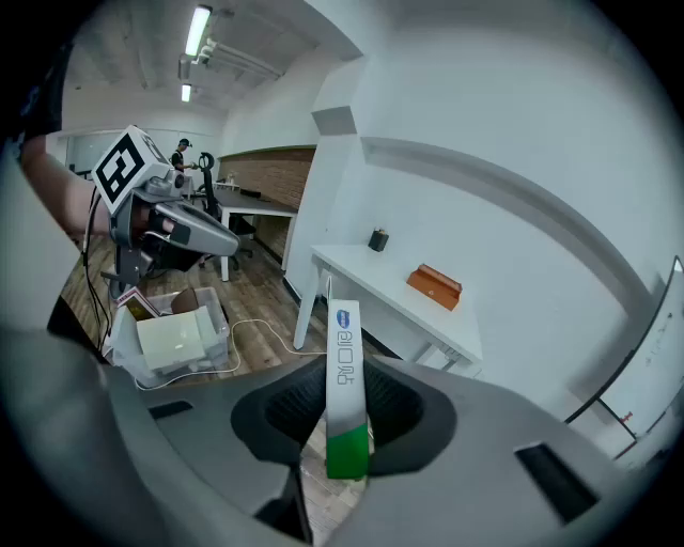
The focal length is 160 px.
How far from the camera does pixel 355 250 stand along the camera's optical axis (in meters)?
0.991

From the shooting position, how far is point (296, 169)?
1.772 m

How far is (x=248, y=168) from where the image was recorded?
2.599m

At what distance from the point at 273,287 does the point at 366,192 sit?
136.4 centimetres

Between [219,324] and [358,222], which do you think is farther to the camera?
[358,222]

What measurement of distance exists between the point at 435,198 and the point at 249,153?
346.8 cm

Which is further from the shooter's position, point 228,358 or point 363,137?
point 363,137

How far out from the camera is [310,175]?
1.346 m

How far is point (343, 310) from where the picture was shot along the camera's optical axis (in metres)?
0.116

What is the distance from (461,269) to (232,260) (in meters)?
2.304

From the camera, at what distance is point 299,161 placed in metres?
1.724

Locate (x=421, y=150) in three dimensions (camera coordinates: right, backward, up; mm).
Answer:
(539, -880, 848)

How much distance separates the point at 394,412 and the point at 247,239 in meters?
3.121

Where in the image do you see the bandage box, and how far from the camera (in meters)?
(344, 386), 0.087 meters

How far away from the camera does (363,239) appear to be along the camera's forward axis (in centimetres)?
132.4

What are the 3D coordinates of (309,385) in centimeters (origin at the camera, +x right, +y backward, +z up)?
(-1.9, -7.9, -6.3)

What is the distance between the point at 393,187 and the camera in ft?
3.630

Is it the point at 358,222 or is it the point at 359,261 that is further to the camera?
the point at 358,222
